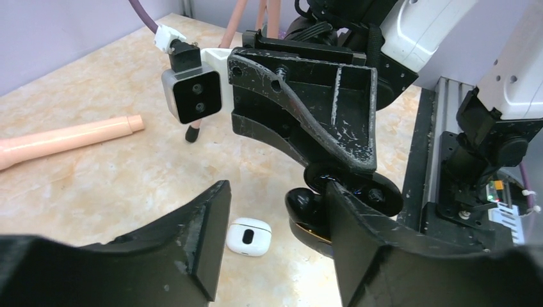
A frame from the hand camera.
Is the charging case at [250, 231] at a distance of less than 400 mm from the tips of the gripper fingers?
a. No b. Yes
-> b. Yes
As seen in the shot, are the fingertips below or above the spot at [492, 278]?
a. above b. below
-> a. above
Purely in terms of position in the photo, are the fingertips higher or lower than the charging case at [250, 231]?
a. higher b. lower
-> a. higher
